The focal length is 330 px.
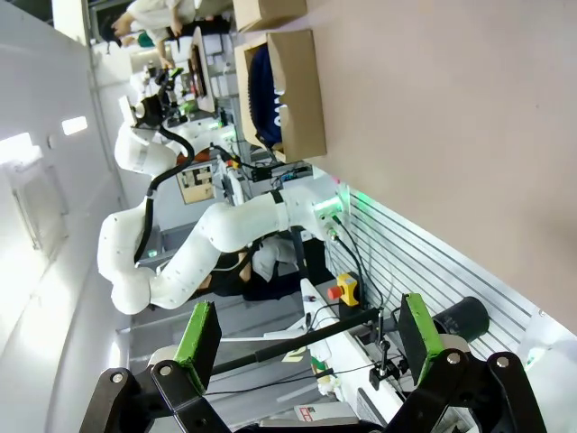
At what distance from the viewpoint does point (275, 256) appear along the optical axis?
304.1cm

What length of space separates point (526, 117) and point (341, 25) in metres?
0.32

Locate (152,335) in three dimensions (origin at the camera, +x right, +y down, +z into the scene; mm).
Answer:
(-1718, 1419, 3740)

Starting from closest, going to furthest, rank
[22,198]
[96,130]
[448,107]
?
[448,107], [22,198], [96,130]

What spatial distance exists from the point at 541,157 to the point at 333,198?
70.9 cm

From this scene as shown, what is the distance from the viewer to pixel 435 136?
33.6cm

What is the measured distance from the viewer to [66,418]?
5.554 feet

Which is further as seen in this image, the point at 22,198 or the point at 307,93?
the point at 22,198

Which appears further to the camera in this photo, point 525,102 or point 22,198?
point 22,198

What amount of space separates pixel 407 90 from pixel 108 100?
224.82 inches

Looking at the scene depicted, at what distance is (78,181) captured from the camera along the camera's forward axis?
3.32m

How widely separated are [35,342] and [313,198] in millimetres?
2184

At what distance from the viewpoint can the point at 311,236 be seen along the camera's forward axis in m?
2.46

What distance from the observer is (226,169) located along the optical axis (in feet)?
9.80

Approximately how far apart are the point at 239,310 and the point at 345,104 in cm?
381.4

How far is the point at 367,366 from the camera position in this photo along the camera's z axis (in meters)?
0.82

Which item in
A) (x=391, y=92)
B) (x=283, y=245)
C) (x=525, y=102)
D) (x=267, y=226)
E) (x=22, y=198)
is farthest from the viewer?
(x=283, y=245)

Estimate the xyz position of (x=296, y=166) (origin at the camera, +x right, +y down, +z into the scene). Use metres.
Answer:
(0.063, -0.481, 2.771)

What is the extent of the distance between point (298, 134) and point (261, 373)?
301.5 centimetres

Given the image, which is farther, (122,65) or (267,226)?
(122,65)

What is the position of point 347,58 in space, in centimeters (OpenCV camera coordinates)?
(8.9, -24.9, 44.8)

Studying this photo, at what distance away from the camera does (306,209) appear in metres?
0.92

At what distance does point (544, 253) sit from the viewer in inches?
9.05
